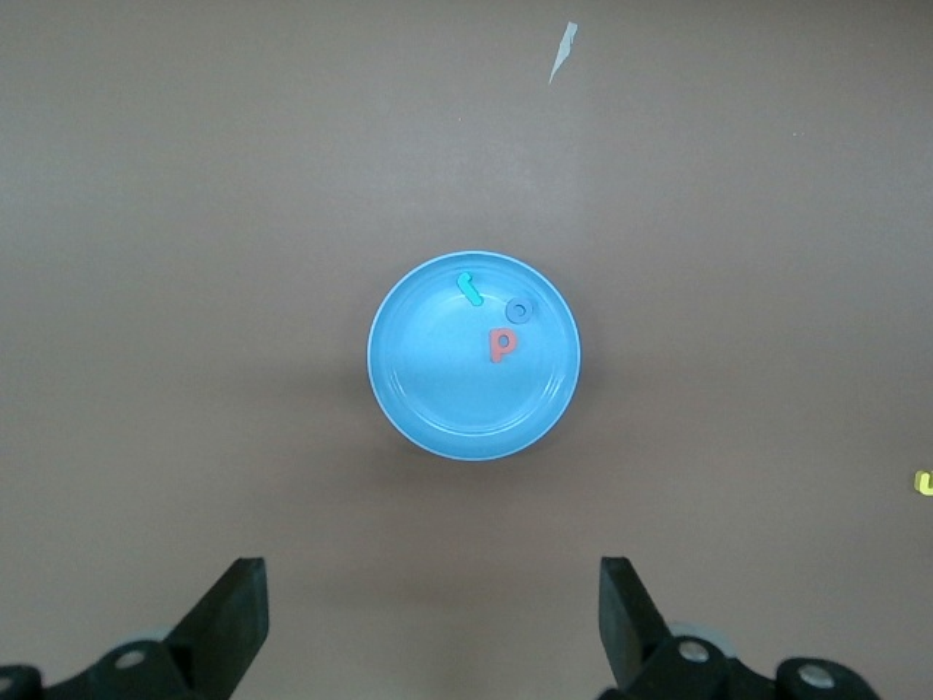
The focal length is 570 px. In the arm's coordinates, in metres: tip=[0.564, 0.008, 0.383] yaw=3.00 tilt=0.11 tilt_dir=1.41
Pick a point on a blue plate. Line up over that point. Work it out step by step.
Blue plate: at (474, 339)
Spot straight below the gripper: (461, 342)
Gap right in the image: about 0.013 m
Gap up in the image: about 0.003 m
Image right, in the arm's axes = (cos(yaw), sin(yaw)) = (cos(3.00), sin(3.00)) = (-0.990, 0.141)
Image up, in the arm's axes = (-sin(yaw), cos(yaw)) = (-0.141, -0.990)
Move = gap right * image right + gap up * image up = 0.013 * (-0.990, 0.141) + 0.003 * (-0.141, -0.990) = (-0.013, -0.001) m
Target = tip + move = (0.564, 0.008) + (-0.013, -0.001) = (0.551, 0.007) m
Length of the move = sqrt((-0.013)^2 + (-0.001)^2) = 0.013 m
Lined up before moving (within 0.02 m)? 0.013 < 0.02, so yes
